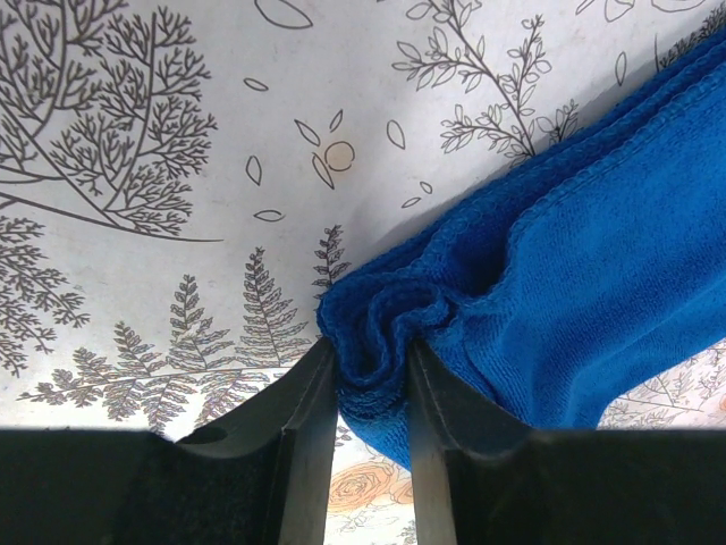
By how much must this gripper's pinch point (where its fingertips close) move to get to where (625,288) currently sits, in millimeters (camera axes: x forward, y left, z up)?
(9, -85, 15)

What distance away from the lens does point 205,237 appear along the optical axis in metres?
0.113

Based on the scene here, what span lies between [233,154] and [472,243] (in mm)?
65

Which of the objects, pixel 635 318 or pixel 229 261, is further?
pixel 635 318

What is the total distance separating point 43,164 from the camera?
93 mm

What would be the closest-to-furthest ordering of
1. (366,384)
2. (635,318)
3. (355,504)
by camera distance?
(366,384) → (635,318) → (355,504)

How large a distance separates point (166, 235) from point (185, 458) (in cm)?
8.1

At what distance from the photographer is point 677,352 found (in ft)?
0.664

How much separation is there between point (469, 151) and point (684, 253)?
0.292 feet

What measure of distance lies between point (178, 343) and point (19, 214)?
4.9 centimetres

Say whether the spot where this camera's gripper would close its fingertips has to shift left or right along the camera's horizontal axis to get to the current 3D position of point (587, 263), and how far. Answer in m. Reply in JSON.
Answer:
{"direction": "right", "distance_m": 0.066}

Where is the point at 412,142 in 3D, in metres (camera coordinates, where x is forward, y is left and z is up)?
(0.116, -0.012, 0.031)

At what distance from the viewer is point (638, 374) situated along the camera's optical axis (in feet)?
0.666

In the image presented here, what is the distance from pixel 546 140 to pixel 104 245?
0.111 meters

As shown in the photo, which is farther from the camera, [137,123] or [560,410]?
[560,410]

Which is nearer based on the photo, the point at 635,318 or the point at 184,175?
the point at 184,175

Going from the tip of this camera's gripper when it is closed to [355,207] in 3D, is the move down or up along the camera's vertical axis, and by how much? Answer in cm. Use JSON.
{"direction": "up", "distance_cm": 3.7}

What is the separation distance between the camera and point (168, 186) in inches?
4.07

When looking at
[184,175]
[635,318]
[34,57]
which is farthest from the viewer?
[635,318]

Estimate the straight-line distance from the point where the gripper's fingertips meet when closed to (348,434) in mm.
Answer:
55

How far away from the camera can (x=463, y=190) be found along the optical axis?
0.130 meters

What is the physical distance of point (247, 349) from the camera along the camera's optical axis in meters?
0.140

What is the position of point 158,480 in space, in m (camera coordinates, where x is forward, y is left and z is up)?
(0.034, 0.014, -0.014)

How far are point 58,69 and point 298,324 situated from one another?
8.2 cm

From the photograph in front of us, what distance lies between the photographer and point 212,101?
96mm

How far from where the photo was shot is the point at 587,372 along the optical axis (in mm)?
180

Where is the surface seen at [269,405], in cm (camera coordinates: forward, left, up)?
(8.9, 1.7, -2.4)
